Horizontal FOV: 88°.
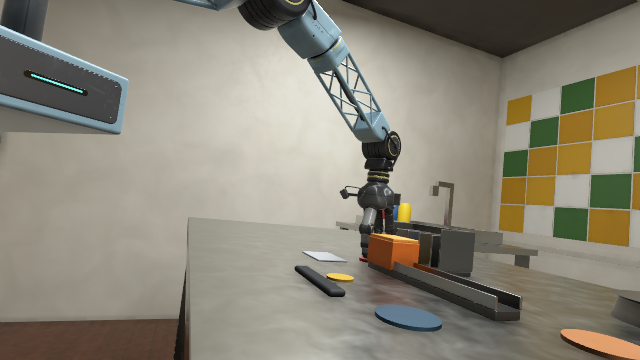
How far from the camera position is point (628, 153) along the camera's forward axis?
2723 mm

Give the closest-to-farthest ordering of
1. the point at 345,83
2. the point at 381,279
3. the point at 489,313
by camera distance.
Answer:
the point at 489,313 → the point at 381,279 → the point at 345,83

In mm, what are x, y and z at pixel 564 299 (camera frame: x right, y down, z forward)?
(496, 242, 676)

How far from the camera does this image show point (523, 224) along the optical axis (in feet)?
11.45

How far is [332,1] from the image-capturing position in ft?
10.49

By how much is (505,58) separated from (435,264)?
4.03m

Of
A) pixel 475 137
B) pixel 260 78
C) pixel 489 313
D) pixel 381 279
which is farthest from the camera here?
pixel 475 137

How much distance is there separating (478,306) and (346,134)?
2.79 metres

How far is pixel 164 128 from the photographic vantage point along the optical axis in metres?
2.63

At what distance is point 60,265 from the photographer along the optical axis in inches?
92.76

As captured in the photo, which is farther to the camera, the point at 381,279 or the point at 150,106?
the point at 150,106

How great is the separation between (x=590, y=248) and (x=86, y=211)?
4086 mm

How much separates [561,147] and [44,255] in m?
4.43

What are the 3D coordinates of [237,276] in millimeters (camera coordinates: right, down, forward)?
(-140, 164, 567)

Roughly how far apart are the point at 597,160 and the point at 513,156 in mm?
828

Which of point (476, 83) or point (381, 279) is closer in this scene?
point (381, 279)

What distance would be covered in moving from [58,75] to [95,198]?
8.129 feet

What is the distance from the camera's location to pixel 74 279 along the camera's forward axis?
2384 millimetres

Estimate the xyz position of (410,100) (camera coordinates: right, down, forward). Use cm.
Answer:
(95.0, -83.5, 350.0)

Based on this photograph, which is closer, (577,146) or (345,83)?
(345,83)

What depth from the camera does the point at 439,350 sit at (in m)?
0.35

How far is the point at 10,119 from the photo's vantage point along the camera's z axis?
0.42 metres

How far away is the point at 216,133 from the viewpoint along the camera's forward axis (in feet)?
9.09
